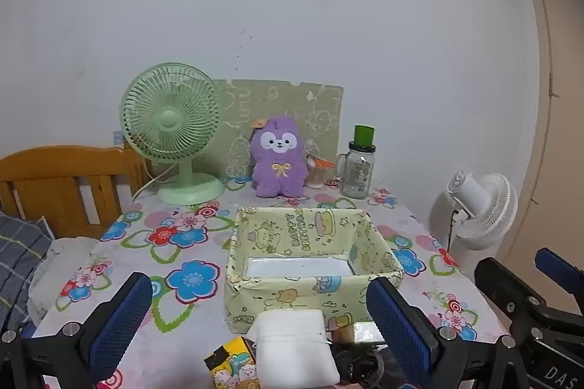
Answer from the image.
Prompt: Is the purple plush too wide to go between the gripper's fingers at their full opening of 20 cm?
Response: nope

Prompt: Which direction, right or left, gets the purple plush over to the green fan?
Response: left

